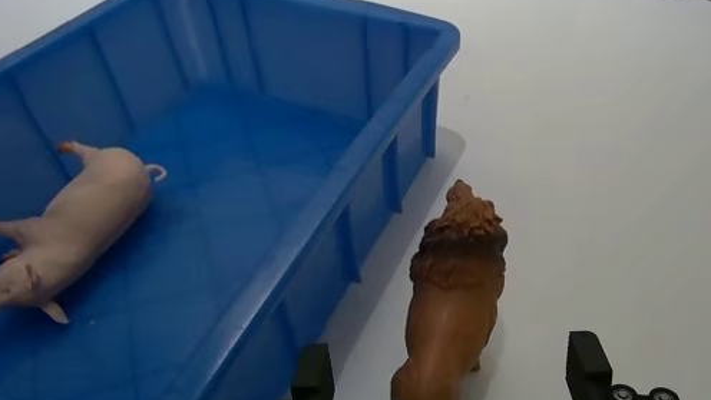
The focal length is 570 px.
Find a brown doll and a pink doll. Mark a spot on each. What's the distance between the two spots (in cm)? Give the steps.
Brown doll: pixel (447, 311), depth ≈ 18.7 cm
Pink doll: pixel (75, 225), depth ≈ 23.8 cm
Difference in the image plane ≈ 15.9 cm
Depth difference = 23.8 − 18.7 = 5.1 cm
Total distance = √(difference in the image plane² + depth difference²) = √(15.9² + 5.1²) = 16.7 cm
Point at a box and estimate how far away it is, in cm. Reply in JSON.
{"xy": [296, 52], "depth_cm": 32.0}
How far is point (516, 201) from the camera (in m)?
0.304
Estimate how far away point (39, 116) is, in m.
0.260
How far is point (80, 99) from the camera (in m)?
0.277
